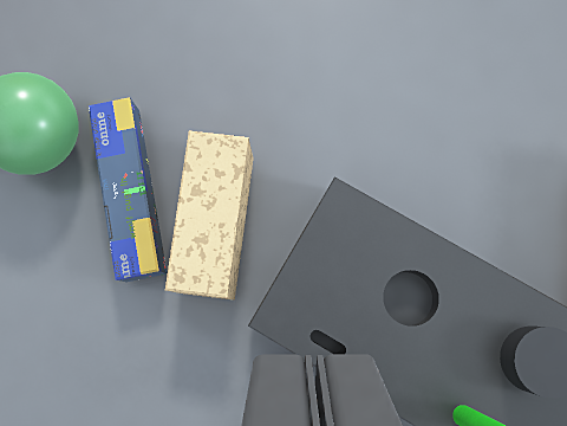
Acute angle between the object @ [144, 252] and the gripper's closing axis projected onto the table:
79°
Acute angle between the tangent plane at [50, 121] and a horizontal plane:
51°
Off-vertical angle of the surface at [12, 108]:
81°
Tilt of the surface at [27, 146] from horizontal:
48°
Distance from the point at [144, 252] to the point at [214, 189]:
3.7 cm
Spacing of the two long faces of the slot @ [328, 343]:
0.5 cm
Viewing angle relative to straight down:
9°
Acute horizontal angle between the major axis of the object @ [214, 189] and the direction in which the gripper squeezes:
83°
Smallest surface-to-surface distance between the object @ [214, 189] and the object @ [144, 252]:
0.6 cm
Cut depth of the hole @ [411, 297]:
1.0 cm
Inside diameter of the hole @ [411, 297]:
1.9 cm
